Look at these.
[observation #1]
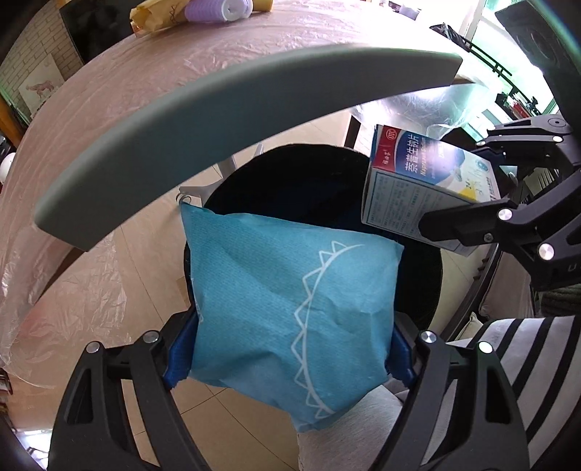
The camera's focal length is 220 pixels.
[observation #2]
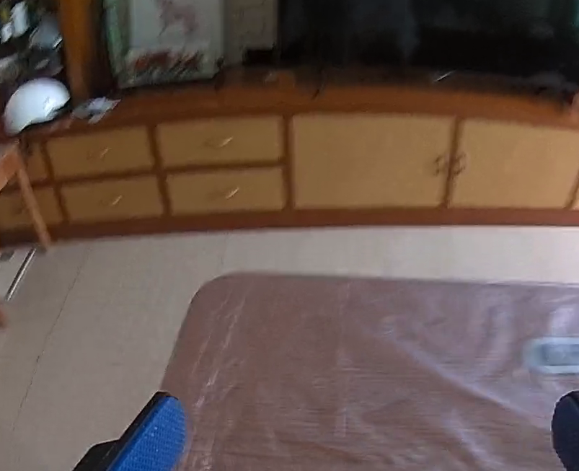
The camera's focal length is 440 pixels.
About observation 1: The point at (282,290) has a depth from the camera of 0.061 meters.
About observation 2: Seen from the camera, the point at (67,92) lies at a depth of 1.613 meters.
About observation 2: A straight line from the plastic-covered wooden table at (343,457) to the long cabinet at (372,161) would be 1.399 meters long.
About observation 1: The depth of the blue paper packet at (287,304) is 0.059 meters.
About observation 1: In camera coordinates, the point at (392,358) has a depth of 0.064 meters.
